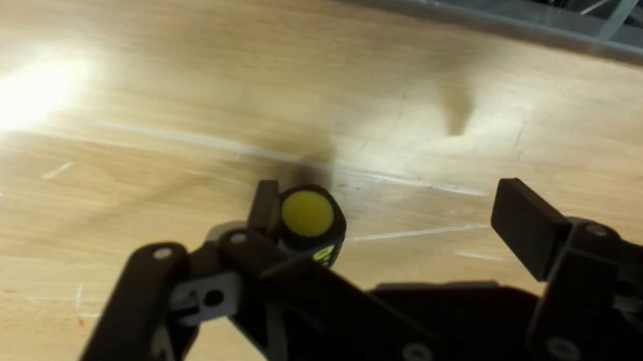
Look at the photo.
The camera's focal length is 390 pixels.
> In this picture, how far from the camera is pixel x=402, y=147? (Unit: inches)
7.3 in
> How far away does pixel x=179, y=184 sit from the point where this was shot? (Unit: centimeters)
19.6 cm
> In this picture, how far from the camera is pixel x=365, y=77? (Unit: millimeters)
165 mm
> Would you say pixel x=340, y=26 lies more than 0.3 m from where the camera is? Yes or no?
no
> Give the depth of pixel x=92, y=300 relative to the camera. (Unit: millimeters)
253 mm
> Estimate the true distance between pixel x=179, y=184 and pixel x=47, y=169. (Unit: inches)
2.4 in
